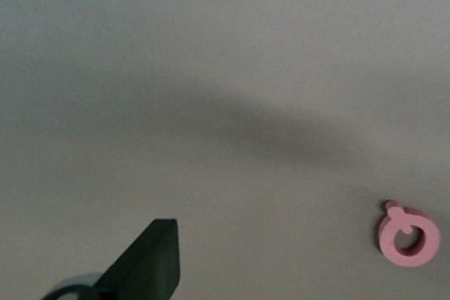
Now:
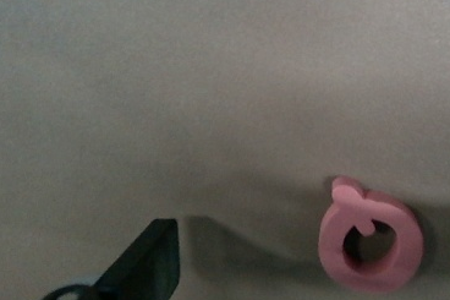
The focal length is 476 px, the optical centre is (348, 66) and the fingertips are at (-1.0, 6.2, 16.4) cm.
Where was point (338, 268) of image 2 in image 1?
[391, 253]
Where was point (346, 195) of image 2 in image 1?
[396, 211]
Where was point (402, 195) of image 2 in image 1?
[426, 210]
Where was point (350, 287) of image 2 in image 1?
[398, 264]
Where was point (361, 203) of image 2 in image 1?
[404, 216]
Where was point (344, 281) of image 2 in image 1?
[395, 260]
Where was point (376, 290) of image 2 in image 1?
[413, 266]
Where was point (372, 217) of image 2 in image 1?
[410, 223]
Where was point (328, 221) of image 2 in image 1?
[384, 226]
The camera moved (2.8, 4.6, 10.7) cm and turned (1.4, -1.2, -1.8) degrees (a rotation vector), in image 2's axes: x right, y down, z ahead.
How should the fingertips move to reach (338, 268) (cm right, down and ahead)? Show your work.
In image 1: (391, 253)
Lens distortion: small
Without the rotation = (391, 253) rotated by (-1.4, 1.2, 1.8) degrees = (395, 268)
Shift in x = 395 − 338 = 57 px
Pixels from centre = 395 − 348 = 47 px
Depth = (focal length × move right − pixels from centre × move ahead) / shift = (476 × 2.8 − 47 × 10.7) / 57 = (1332.8 − 502.9) / 57 = 829.9 / 57 = 14.6 cm
Right of the camera = (x − centre x) × depth / focal length = (338 − 348) × 14.6 / 476 = -0.3 cm
Down from the camera = (y − centre y) × depth / focal length = (268 − 66) × 14.6 / 476 = 6.2 cm
Offset = (right, down, depth) − fingertips = (-0.3, 6.2, 14.6) − (-1.0, 6.2, 16.4) = (0.7, 0.0, -1.8) cm
Would closing now pinch that exact spot? yes
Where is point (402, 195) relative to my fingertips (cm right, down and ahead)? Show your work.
In image 1: (426, 210)
Lens distortion: small
Without the rotation = (426, 210) rotated by (-1.4, 1.2, 1.8) degrees = (432, 226)
Shift in y = 226 − 195 = 31 px
Pixels from centre = 226 − 66 = 160 px
Depth = (focal length × move down − pixels from centre × move ahead) / shift = (476 × 4.6 − 160 × 10.7) / 31 = (2189.6 − 1712) / 31 = 477.6 / 31 = 15.4 cm
Right of the camera = (x − centre x) × depth / focal length = (402 − 348) × 15.4 / 476 = 1.7 cm
Down from the camera = (y − centre y) × depth / focal length = (195 − 66) × 15.4 / 476 = 4.2 cm
Offset = (right, down, depth) − fingertips = (1.7, 4.2, 15.4) − (-1.0, 6.2, 16.4) = (2.7, -2.0, -1.0) cm
Would closing now pinch that exact spot? no
